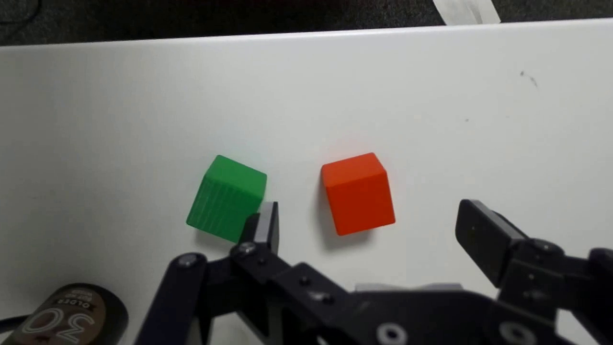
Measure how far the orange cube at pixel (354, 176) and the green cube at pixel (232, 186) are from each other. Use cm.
about 9.6 centimeters
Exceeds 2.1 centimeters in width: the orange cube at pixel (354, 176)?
yes
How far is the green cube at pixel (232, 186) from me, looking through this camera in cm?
about 25.7 centimeters
